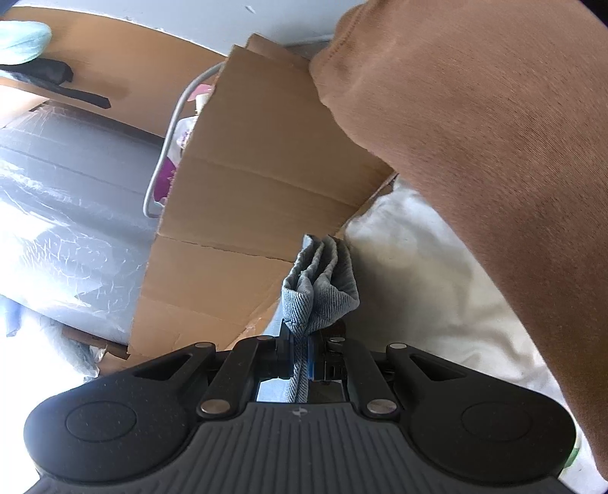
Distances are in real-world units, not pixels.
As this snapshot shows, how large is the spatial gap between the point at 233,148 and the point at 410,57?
0.705 feet

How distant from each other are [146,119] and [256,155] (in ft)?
1.37

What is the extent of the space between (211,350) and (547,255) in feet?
0.44

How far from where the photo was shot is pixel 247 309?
0.55 metres

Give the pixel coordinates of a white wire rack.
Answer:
(167, 144)

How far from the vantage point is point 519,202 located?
9.3 centimetres

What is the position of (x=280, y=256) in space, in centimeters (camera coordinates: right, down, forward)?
(-3.7, -0.5, 43.5)

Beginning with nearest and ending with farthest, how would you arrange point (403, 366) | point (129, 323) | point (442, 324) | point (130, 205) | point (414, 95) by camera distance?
point (403, 366)
point (414, 95)
point (442, 324)
point (130, 205)
point (129, 323)

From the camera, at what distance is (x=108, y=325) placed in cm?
66.1

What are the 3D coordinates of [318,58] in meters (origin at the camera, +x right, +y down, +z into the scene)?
(0.013, -0.194, 0.225)

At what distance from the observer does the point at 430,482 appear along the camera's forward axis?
34 mm

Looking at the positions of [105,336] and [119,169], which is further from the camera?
[105,336]

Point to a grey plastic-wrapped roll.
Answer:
(57, 212)

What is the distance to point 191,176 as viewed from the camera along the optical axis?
30.9 centimetres

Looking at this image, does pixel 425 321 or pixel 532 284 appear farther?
pixel 425 321

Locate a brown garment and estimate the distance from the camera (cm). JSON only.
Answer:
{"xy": [493, 152], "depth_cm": 9.9}

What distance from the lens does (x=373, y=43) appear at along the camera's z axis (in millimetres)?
168

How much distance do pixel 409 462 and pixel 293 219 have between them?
346mm

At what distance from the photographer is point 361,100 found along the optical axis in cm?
16.3

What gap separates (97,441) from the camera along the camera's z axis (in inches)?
1.46
